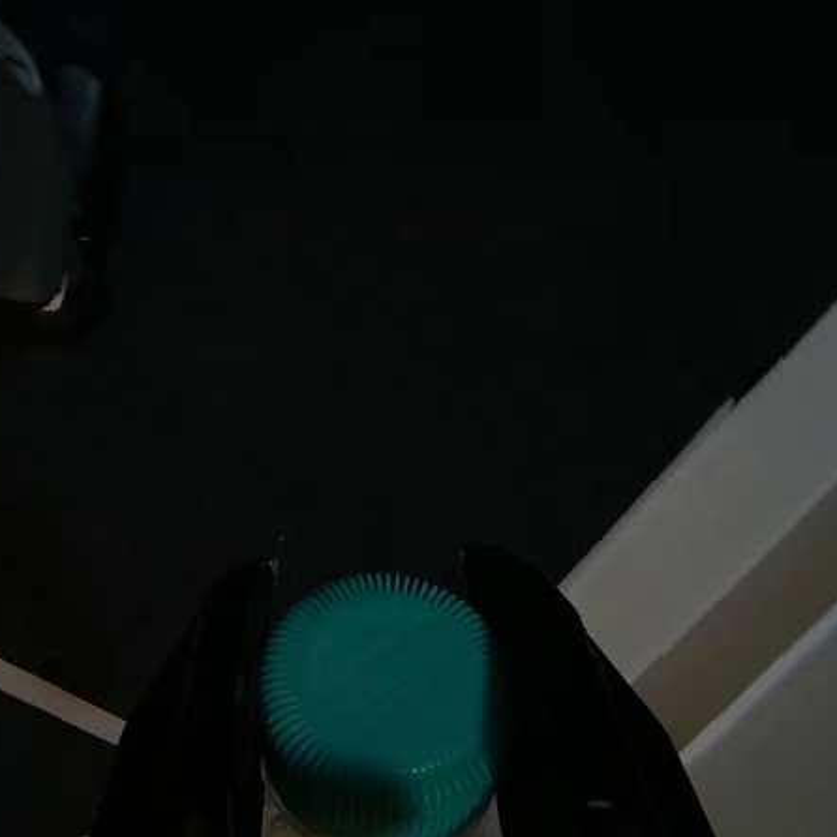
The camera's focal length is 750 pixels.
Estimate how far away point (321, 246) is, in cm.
53.7
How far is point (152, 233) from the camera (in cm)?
52.3
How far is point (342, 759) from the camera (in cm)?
7.6
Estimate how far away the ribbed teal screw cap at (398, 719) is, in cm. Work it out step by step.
Real size ≈ 2.5 cm
Opposite edges: (265, 719), (498, 719)
Apparent size = 498 - 265 = 233 px
Depth = focal length × real size / apparent size = 750 × 2.5 / 233 = 8.0 cm
